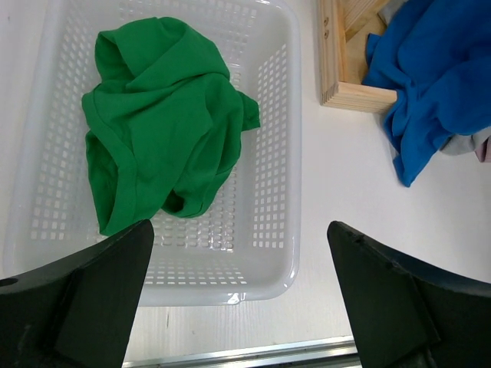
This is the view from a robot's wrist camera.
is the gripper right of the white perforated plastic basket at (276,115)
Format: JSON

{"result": false}

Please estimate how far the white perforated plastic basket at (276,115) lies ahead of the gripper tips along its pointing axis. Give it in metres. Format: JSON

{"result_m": 0.220}

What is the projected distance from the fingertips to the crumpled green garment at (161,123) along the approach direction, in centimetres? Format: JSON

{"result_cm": 17.2}

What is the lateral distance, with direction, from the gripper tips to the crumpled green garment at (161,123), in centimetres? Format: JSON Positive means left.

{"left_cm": 8.9}

